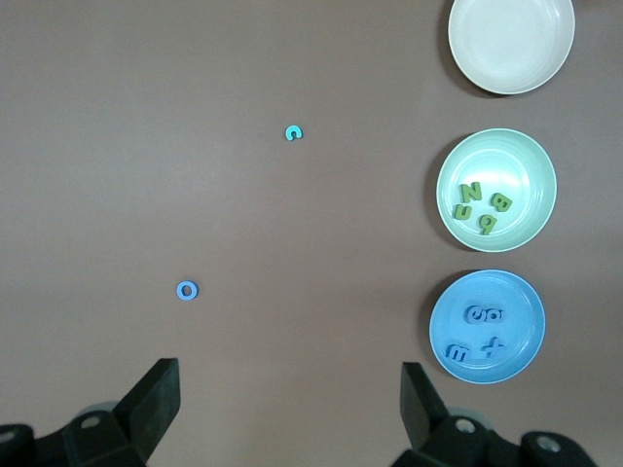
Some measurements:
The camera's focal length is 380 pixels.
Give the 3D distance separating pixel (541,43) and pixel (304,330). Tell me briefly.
60.8 cm
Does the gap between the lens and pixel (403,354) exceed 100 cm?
no
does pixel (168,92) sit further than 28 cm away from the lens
yes
